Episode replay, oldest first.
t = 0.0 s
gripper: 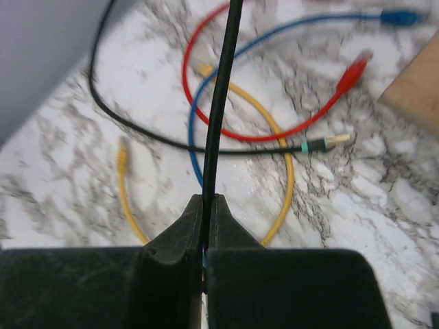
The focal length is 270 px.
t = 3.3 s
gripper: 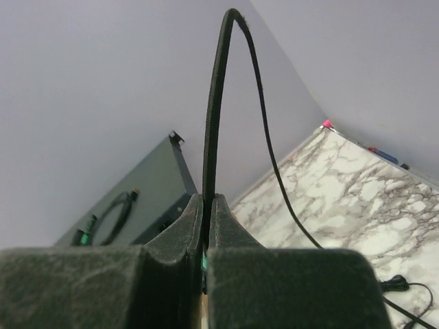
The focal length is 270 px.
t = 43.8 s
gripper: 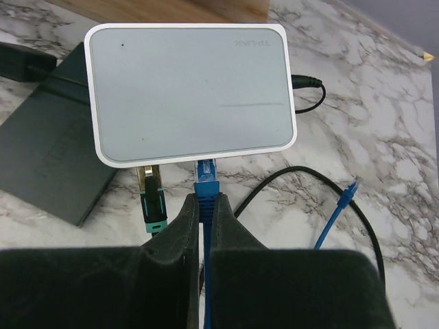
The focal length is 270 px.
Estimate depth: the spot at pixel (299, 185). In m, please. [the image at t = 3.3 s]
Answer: The spot at pixel (299, 185) sits about 0.73 m away.
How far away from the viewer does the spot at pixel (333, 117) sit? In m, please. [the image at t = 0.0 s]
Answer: The depth is 0.26 m.
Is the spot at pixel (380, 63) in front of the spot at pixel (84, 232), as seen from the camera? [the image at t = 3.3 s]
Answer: yes
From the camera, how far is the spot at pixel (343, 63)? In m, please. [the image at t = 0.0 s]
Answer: About 0.27 m from the camera.
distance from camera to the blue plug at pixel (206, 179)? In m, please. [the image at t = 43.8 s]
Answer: 0.14 m.
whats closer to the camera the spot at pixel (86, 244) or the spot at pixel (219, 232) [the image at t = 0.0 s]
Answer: Pretty sure it's the spot at pixel (219, 232).
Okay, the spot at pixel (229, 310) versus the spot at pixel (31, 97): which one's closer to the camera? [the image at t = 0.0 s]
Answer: The spot at pixel (229, 310).
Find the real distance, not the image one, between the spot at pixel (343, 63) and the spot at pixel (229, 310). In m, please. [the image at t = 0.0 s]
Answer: The distance is about 0.29 m.
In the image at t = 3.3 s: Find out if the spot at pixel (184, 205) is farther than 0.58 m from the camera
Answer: no
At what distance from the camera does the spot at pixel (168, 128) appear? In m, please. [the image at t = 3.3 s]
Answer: The spot at pixel (168, 128) sits about 0.71 m away.
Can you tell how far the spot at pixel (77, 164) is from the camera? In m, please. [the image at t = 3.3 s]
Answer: Around 0.69 m.
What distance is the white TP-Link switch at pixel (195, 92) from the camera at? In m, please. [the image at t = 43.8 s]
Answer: Maybe 0.14 m.
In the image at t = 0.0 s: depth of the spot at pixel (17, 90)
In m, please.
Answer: It's about 0.37 m away.
